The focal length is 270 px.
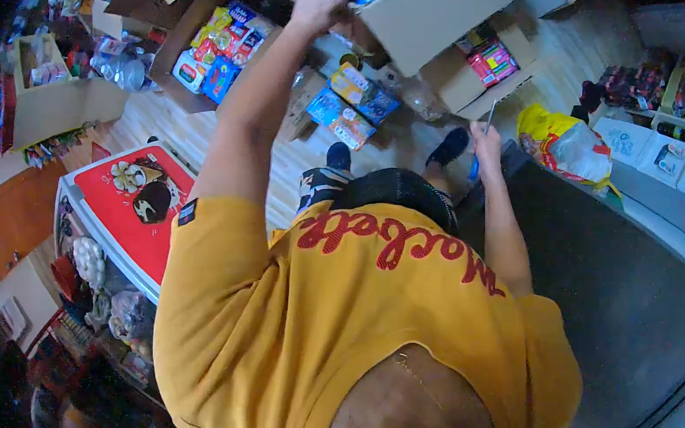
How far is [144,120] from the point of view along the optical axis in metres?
1.239

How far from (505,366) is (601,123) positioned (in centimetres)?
150.8

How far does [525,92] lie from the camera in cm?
97.2

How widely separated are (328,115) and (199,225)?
0.744m

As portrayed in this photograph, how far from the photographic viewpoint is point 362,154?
1.221 metres

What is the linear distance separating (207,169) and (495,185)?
1.397 ft

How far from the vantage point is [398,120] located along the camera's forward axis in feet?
3.771

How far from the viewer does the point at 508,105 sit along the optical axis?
101.0 centimetres

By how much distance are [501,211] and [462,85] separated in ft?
1.346

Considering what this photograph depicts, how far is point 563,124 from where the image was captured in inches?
29.30

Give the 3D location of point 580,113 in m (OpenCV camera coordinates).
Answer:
(1.277, -0.554, 0.946)

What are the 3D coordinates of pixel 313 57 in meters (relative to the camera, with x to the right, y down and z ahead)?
(-0.142, -0.662, 0.995)

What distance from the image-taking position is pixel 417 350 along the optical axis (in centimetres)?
17.0

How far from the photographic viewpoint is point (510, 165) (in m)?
0.953

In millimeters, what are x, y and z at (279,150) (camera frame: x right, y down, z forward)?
(-314, -307, 1256)

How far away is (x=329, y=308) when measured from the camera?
18.3 centimetres
